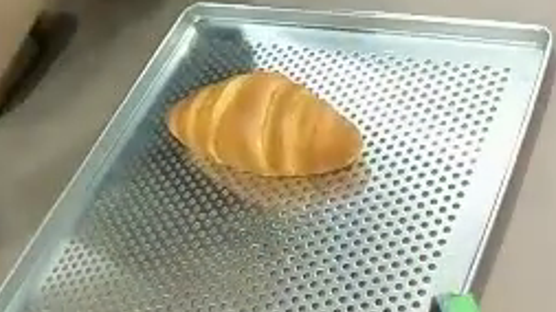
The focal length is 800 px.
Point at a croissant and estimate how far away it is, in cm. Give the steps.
Position in the image: (256, 121)
Endpoints: (264, 73), (264, 174)
Size in pixels = 174 - 73 = 101 px
True size ~ 6.5 cm
Depth = focal length * true size / size in pixels = 800 * 6.5 / 101 = 51.5 cm
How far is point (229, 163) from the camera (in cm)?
50.5
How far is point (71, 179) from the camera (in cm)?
57.8
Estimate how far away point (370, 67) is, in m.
0.54
